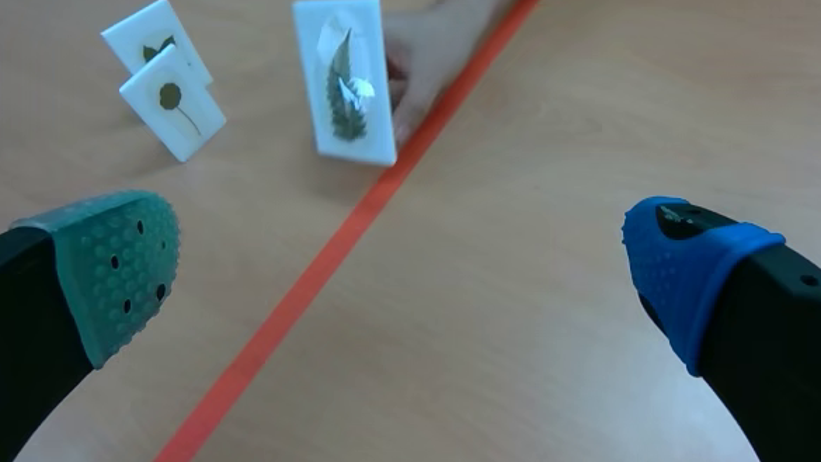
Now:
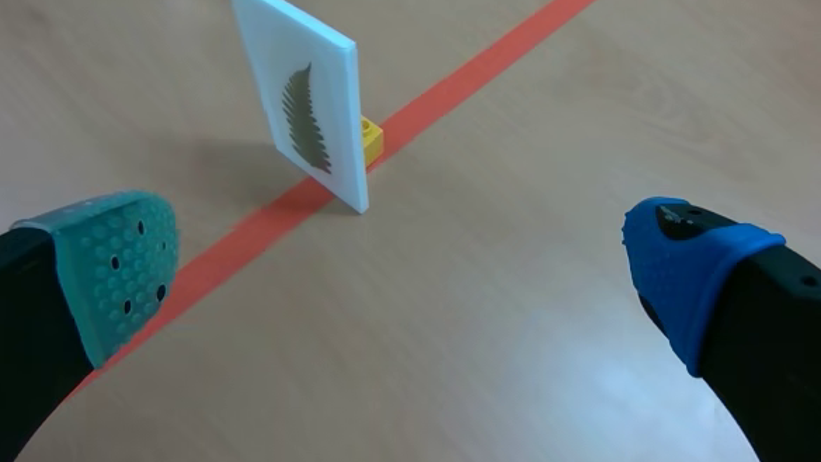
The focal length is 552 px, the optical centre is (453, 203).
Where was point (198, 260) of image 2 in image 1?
[259, 332]
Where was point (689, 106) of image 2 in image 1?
[584, 112]
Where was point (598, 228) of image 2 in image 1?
[539, 218]
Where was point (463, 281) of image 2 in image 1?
[451, 286]
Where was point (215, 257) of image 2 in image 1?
[270, 326]
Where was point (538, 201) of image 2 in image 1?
[490, 214]
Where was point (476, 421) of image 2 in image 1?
[486, 376]
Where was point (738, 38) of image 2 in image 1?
[608, 52]
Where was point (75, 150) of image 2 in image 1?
hidden
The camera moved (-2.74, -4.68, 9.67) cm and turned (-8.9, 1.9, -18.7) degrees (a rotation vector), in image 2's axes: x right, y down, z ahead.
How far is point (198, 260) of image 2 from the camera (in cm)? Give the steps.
In image 1: (259, 332)
Lens distortion: small
Corrected for the turn = (259, 332) rotated by (8.9, -1.9, 18.7) degrees = (224, 175)
Shift in y = 175 - 260 = -85 px
Pixels from centre = 175 - 203 = -28 px
Depth = (focal length · move down - pixels from centre · move ahead) / shift = (552 · (-4.68) - (-28) · 9.67) / (-85) = (-2583.36 - (-270.76)) / (-85) = -2312.6 / (-85) = 27.2 cm
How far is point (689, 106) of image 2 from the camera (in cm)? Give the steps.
In image 1: (584, 112)
Lens distortion: small
Corrected for the turn = (584, 112) rotated by (8.9, -1.9, 18.7) degrees = (606, 69)
Shift in x = 606 - 689 = -83 px
Pixels from centre = 606 - 453 = 153 px
Depth = (focal length · move right - pixels from centre · move ahead) / shift = (552 · (-2.74) - 153 · 9.67) / (-83) = (-1512.48 - 1479.51) / (-83) = -2991.99 / (-83) = 36.0 cm
